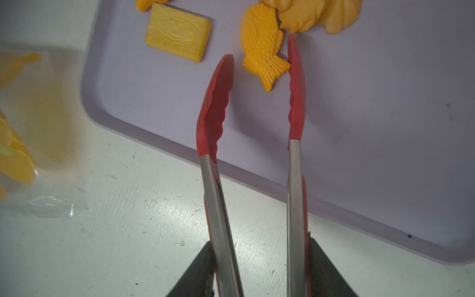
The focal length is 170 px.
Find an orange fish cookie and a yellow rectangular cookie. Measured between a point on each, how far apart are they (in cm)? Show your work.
Orange fish cookie: pixel (262, 46), depth ≈ 13.7 cm
Yellow rectangular cookie: pixel (178, 32), depth ≈ 14.8 cm
Offset in the image plane ≈ 7.6 cm
Depth offset = 14.8 − 13.7 = 1.1 cm
Total distance = √(offset in the image plane² + depth offset²) = √(7.6² + 1.1²) = 7.7 cm
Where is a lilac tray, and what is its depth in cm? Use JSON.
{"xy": [360, 129], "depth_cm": 14.6}
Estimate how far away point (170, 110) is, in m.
0.17
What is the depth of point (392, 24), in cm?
13.8
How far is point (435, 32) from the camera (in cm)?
13.6
